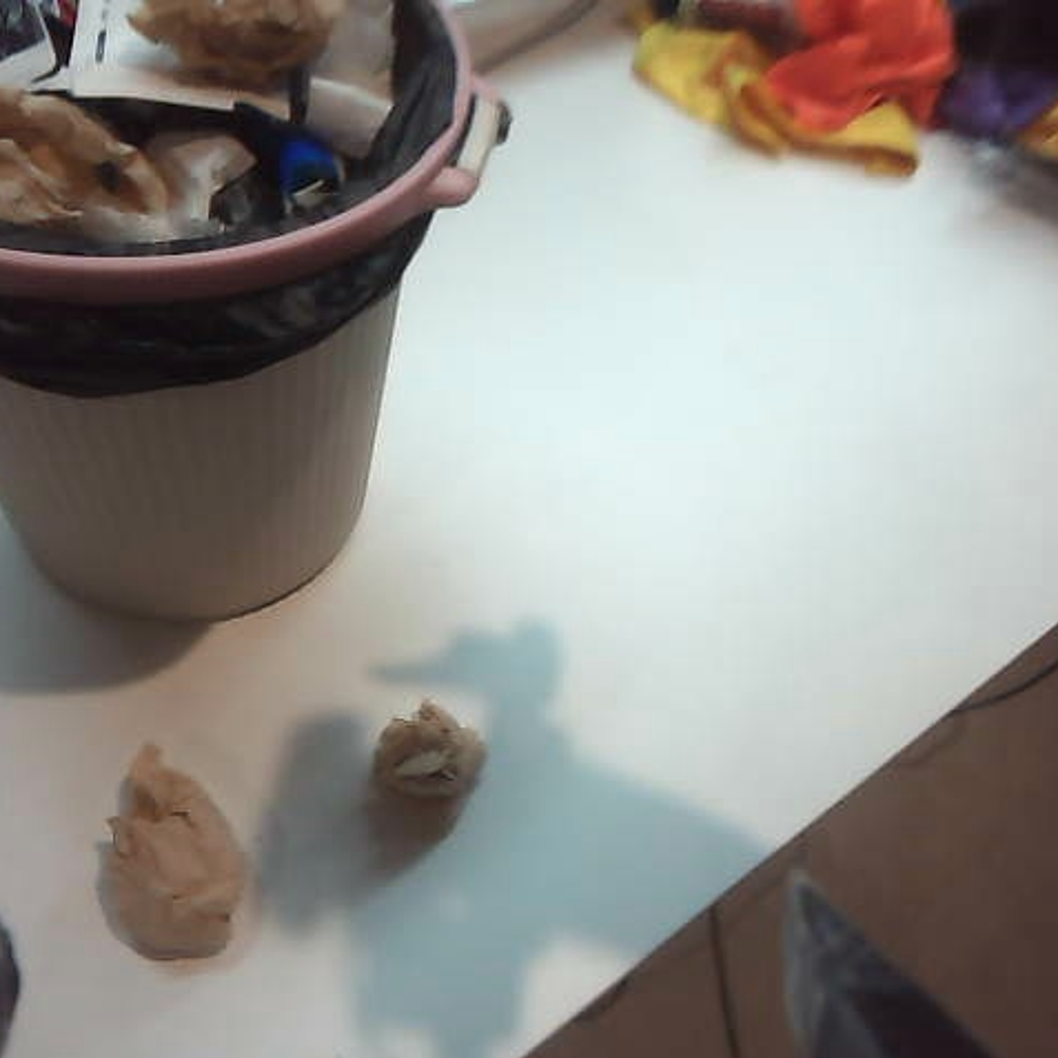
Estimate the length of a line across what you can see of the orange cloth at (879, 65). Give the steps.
Real size ~ 15.4 cm
Opposite edges: (775, 65), (954, 65)
Size in pixels = 954 - 775 = 179 px
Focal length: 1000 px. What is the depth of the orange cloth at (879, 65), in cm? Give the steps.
Distance = focal length * real size / size in pixels = 1000 * 15.4 / 179 = 86.0 cm
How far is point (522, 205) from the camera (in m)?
0.76
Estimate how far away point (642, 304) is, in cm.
71.4
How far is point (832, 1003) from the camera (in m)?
0.08
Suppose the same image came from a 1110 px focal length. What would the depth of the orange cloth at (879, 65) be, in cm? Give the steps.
Distance = focal length * real size / size in pixels = 1110 * 15.4 / 179 = 95.5 cm
